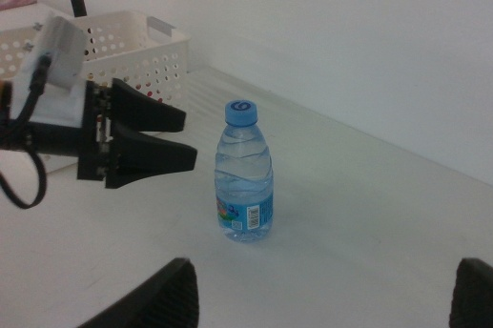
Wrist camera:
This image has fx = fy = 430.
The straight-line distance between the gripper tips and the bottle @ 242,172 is 33.3 centimeters.
